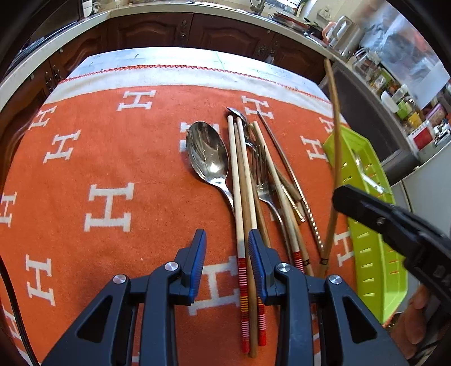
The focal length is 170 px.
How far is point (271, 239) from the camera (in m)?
0.154
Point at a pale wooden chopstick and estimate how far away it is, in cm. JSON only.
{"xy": [232, 145], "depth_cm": 17.2}
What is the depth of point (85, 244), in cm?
10.6
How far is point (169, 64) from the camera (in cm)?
24.8
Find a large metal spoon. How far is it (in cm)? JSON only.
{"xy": [207, 151], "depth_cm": 15.6}
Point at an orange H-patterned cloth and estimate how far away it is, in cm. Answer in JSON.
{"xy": [104, 194], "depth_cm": 12.8}
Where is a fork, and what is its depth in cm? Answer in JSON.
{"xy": [259, 168], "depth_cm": 18.0}
